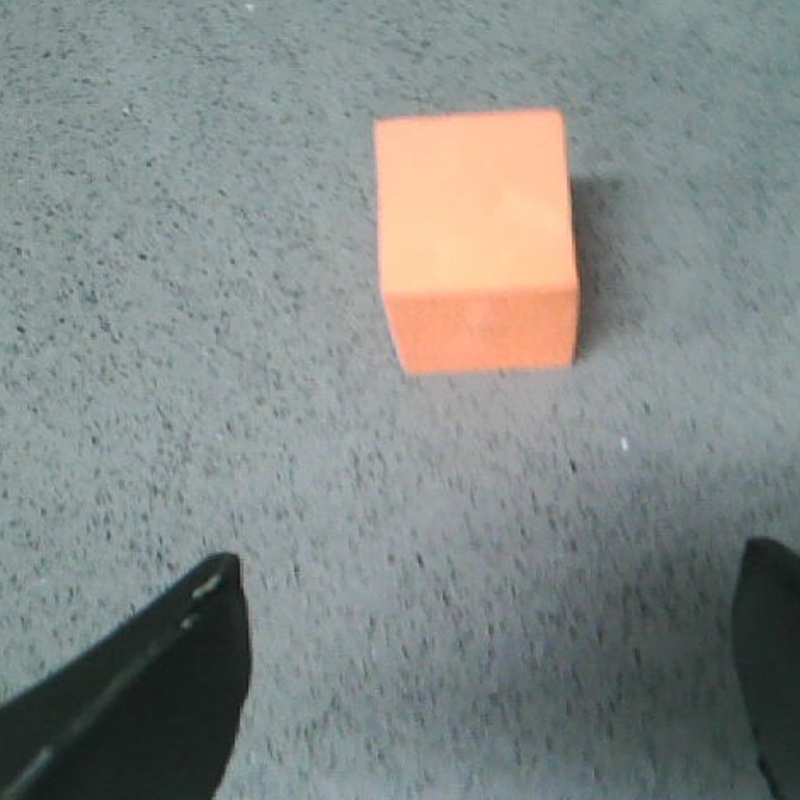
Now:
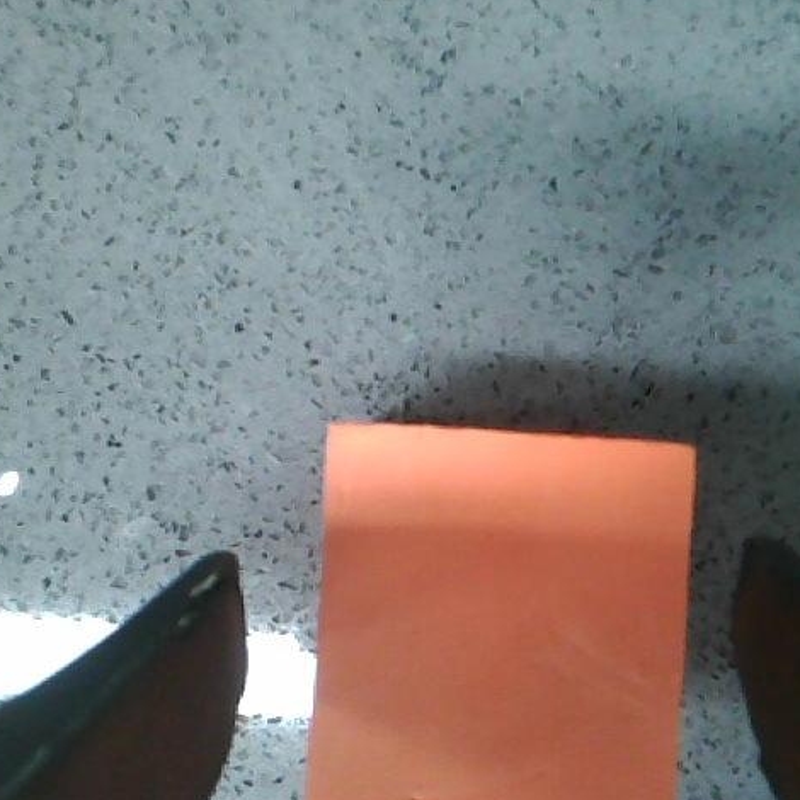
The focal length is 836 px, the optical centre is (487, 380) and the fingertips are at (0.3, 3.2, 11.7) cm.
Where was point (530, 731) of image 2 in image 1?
[495, 241]
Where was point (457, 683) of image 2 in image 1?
[454, 224]
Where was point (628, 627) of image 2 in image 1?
[538, 189]
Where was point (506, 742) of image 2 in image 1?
[483, 247]
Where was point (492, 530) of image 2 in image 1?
[465, 157]
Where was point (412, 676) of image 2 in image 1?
[431, 223]
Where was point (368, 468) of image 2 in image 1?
[399, 139]
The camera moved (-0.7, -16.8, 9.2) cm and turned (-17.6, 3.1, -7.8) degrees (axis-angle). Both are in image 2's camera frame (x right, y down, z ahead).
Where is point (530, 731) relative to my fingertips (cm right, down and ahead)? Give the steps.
Match in image 1: (495, 241)
Lens distortion: small
Without the rotation = (495, 241) rotated by (17.6, -3.1, 7.8) degrees = (488, -47)
Disparity in y = -47 - 731 = -778 px
Pixels from centre = -47 - 380 = -427 px
Depth = (focal length * move down - pixels from centre * move ahead) / disparity = (836 * (-16.8) - (-427) * 9.2) / (-778) = (-14044.8 - (-3928.4)) / (-778) = -10116.4 / (-778) = 13.0 cm
Right of the camera = (x - centre x) * depth / focal length = (530 - 487) * 13.0 / 836 = 0.7 cm
Down from the camera = (y - centre y) * depth / focal length = (731 - 380) * 13.0 / 836 = 5.5 cm
Offset = (right, down, depth) - fingertips = (0.7, 5.5, 13.0) - (0.3, 3.2, 11.7) = (0.4, 2.3, 1.3) cm
If I closed now, would that point be between the fingertips? no
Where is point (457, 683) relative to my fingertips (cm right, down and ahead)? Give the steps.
Match in image 1: (454, 224)
Lens distortion: small
Without the rotation = (454, 224) rotated by (17.6, -3.1, 7.8) degrees = (445, -75)
Disparity in y = -75 - 683 = -758 px
Pixels from centre = -75 - 380 = -455 px
Depth = (focal length * move down - pixels from centre * move ahead) / disparity = (836 * (-16.8) - (-455) * 9.2) / (-758) = (-14044.8 - (-4186)) / (-758) = -9858.8 / (-758) = 13.0 cm
Right of the camera = (x - centre x) * depth / focal length = (457 - 487) * 13.0 / 836 = -0.5 cm
Down from the camera = (y - centre y) * depth / focal length = (683 - 380) * 13.0 / 836 = 4.7 cm
Offset = (right, down, depth) - fingertips = (-0.5, 4.7, 13.0) - (0.3, 3.2, 11.7) = (-0.8, 1.5, 1.3) cm
If I closed now, would that point be between the fingertips? maybe
